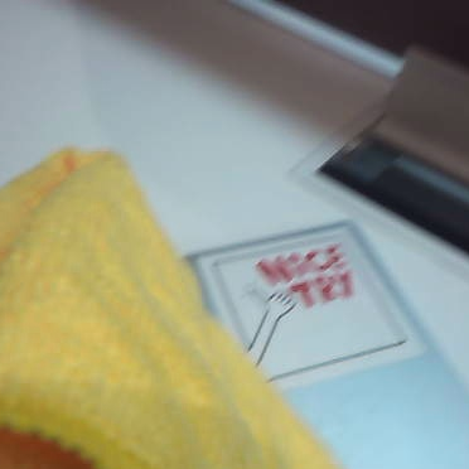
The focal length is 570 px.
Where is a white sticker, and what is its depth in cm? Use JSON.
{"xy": [299, 304], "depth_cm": 29.0}
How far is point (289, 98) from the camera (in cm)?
43.3
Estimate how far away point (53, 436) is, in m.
0.082
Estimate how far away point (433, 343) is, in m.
0.280
